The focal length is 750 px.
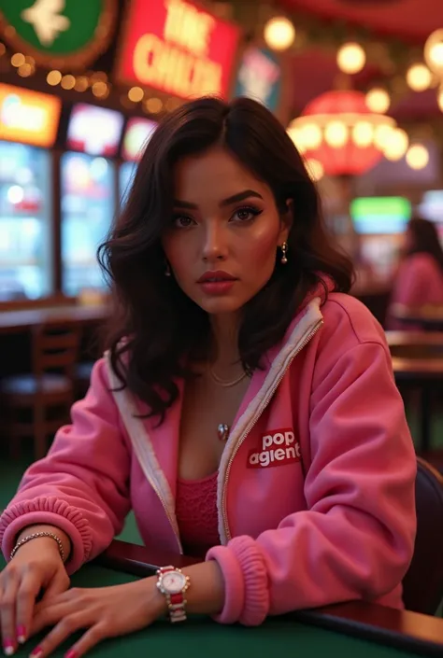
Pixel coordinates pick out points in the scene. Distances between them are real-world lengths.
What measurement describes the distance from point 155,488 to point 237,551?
325 mm

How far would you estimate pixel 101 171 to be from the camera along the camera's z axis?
6891 millimetres

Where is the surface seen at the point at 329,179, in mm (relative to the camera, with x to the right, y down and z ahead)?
(1694, -2347, 11773)

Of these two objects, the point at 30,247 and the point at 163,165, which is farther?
the point at 30,247

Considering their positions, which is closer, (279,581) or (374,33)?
(279,581)

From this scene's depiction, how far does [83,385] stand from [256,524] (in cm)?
406

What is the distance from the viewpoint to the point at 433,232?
17.2 feet

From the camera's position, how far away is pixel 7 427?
4.56 metres

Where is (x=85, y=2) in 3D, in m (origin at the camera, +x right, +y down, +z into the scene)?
(-0.92, -2.22, 5.09)

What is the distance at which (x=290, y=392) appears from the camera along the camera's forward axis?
45.4 inches

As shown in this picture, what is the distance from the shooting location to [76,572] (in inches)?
41.8

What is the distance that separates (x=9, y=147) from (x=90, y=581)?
17.9ft

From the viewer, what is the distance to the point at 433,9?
6.78m

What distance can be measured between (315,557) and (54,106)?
17.6ft

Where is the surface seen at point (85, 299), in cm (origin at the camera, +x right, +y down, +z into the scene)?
(-111, -24, 610)

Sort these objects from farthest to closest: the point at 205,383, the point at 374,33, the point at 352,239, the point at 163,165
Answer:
the point at 352,239 > the point at 374,33 > the point at 205,383 > the point at 163,165

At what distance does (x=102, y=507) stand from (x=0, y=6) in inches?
167

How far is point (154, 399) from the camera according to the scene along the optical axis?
50.4 inches

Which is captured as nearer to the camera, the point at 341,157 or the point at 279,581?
the point at 279,581

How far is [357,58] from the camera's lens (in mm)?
6336

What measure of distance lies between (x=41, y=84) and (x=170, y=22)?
1.10 metres

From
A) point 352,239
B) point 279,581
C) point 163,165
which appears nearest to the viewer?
point 279,581

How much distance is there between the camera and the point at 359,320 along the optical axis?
1145mm
